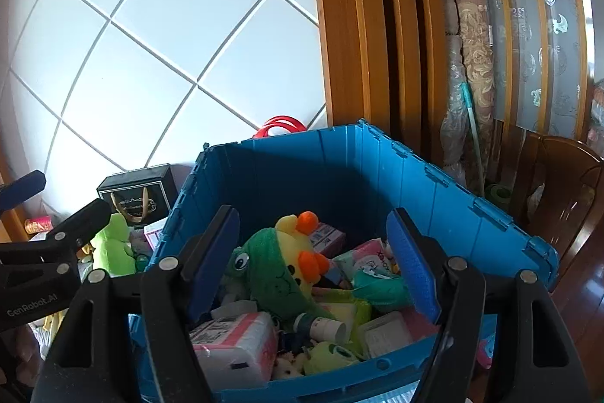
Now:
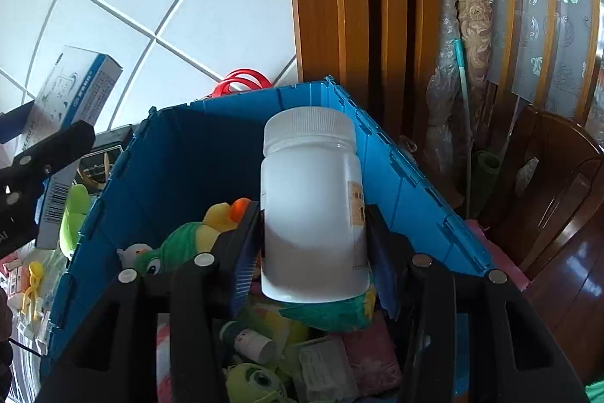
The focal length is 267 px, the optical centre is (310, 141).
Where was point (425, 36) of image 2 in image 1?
[436, 83]
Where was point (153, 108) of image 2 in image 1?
[206, 144]
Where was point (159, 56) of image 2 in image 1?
[200, 101]
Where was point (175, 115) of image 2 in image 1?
[225, 151]
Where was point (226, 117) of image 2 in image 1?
[273, 155]
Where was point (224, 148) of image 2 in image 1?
[270, 183]
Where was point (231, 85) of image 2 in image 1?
[272, 129]
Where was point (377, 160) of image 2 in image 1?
[413, 176]
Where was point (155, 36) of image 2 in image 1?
[197, 82]
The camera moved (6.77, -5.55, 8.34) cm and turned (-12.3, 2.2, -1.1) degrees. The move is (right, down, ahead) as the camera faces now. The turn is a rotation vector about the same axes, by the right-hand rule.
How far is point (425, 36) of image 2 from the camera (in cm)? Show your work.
In image 1: (436, 83)
Lens distortion: too large to triangulate
Depth ~ 80.1 cm
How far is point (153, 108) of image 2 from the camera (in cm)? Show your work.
In image 1: (206, 144)
Lens distortion: too large to triangulate
Depth ~ 49.5 cm
